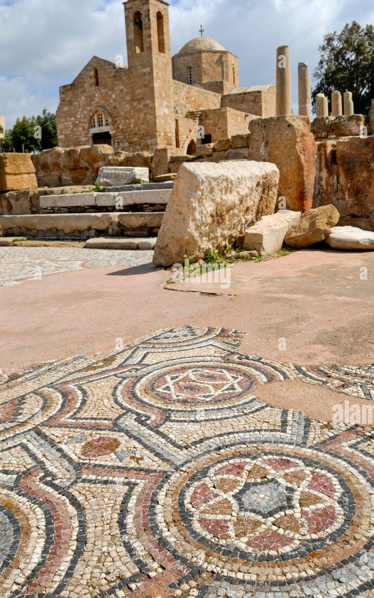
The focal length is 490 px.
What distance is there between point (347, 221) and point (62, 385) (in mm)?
6677

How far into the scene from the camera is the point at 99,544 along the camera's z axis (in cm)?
142

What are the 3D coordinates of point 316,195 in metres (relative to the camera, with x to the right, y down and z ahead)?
(2.31, -1.83, 8.62)

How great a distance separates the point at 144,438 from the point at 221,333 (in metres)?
1.46

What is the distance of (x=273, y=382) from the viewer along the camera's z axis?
2.50 metres

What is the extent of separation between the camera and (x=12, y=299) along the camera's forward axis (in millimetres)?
4909

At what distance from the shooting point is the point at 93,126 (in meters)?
26.8

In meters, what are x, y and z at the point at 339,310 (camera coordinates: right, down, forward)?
(1.19, 0.09, 3.78)

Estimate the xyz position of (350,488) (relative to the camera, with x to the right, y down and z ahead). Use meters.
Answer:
(0.55, 0.63, 1.62)

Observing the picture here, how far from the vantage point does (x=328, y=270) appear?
5.42 meters

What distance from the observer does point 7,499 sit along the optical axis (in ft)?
5.49

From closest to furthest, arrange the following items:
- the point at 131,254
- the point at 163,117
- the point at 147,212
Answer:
the point at 131,254, the point at 147,212, the point at 163,117

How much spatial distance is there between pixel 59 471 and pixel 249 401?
0.92 metres

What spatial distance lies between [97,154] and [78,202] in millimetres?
4719

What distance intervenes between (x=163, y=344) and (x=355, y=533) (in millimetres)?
1928

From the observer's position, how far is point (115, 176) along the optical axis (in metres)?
12.6

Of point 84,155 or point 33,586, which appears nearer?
point 33,586

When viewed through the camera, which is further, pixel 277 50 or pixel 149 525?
pixel 277 50

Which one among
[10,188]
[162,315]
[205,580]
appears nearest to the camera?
[205,580]

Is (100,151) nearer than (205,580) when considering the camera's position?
No

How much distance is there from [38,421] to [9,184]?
11.5m

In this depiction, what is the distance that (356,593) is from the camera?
1.21m

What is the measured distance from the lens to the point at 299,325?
347cm
